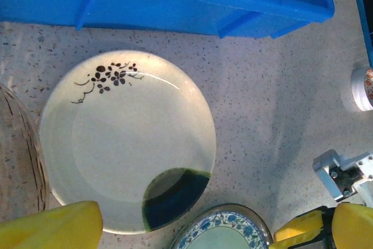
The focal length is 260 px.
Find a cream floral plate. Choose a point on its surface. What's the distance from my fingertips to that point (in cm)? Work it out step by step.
Where the fingertips would meet: pixel (216, 216), depth ~ 9.3 cm
Cream floral plate: pixel (127, 135), depth ~ 22.4 cm
Ahead = object depth - fingertip depth = 22.4 - 9.3 = 13.1 cm
Right of the fingertips ~ -7.5 cm
Down from the fingertips ~ -2.2 cm
Straight-line distance = sqrt(ahead**2 + right**2 + down**2) = sqrt(13.1**2 + (-7.5)**2 + (-2.2)**2) = 15.3 cm
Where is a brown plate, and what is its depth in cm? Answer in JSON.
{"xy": [17, 155], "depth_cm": 17.5}
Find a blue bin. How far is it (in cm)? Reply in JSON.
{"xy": [167, 2], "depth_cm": 19.1}
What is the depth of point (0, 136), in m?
0.171
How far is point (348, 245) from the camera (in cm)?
8.3
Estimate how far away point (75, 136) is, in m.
0.199
